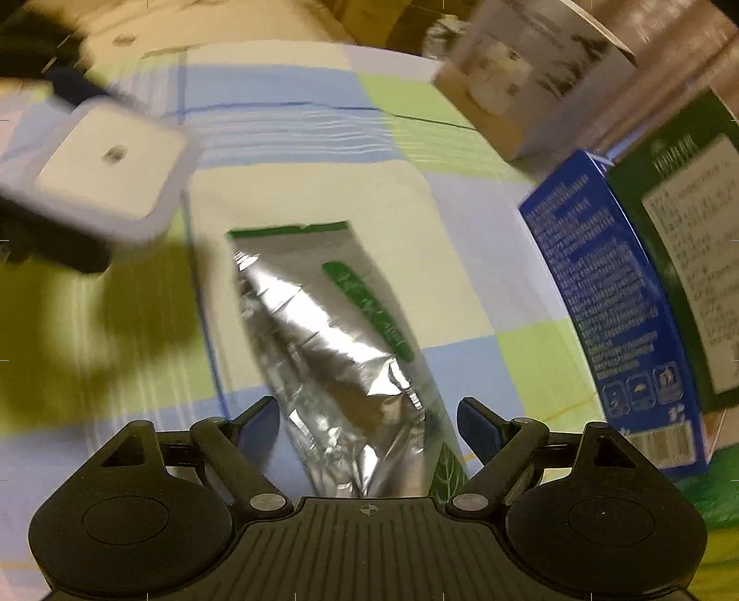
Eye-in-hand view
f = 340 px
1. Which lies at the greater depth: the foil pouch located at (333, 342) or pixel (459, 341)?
Farther: pixel (459, 341)
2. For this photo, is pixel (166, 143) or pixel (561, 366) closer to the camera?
Pixel (166, 143) is closer to the camera.
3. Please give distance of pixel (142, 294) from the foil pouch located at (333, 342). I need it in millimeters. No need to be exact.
Somewhere around 101 mm.
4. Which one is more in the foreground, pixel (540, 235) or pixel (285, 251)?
Pixel (285, 251) is closer.
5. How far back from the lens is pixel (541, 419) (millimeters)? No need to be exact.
The depth is 201 mm.
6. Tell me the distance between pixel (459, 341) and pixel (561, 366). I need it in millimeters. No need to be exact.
About 95 mm.
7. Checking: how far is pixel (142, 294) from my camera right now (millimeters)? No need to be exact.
The camera is 145 mm from pixel (142, 294).
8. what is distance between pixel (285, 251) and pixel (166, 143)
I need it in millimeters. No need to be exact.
Somewhere around 70 mm.
